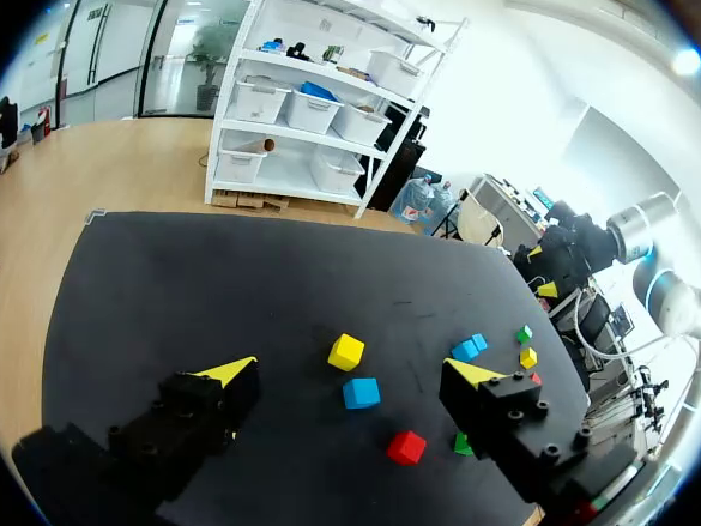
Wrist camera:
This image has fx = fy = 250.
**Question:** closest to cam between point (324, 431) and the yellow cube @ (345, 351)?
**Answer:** point (324, 431)

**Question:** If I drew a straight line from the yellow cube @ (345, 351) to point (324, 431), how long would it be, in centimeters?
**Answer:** 9.6 centimeters

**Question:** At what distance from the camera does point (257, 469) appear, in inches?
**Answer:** 6.7 inches

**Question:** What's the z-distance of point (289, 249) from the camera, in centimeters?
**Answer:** 39.0 centimeters

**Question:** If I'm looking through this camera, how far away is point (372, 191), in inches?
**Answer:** 71.2 inches

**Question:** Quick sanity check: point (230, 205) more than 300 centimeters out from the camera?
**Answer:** no

